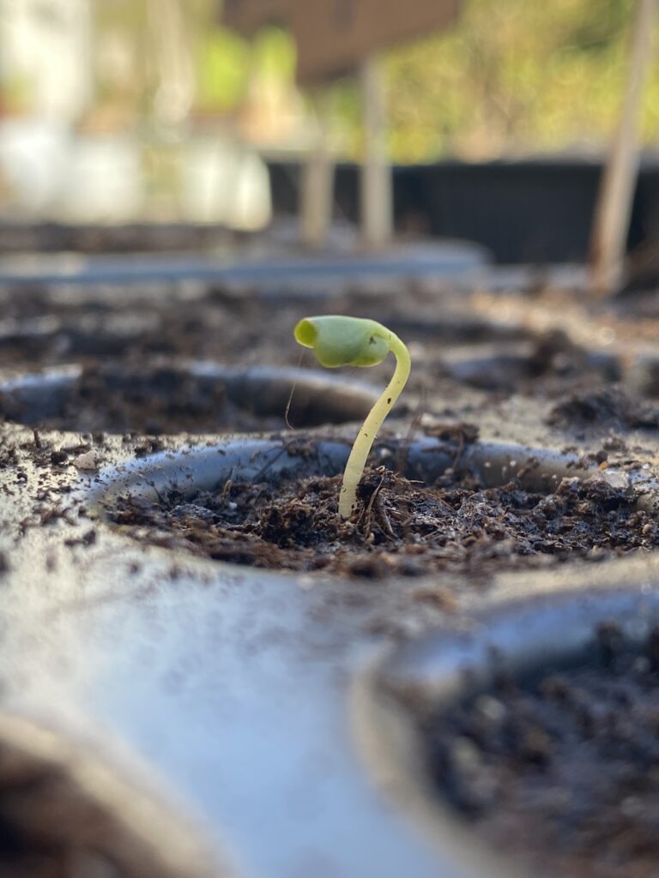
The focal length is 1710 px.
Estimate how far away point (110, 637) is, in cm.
13.7
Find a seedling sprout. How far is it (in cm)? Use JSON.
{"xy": [358, 353], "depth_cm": 15.7}
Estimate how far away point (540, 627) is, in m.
0.141
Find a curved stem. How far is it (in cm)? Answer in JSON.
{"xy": [373, 428], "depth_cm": 16.6}
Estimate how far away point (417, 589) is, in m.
0.147
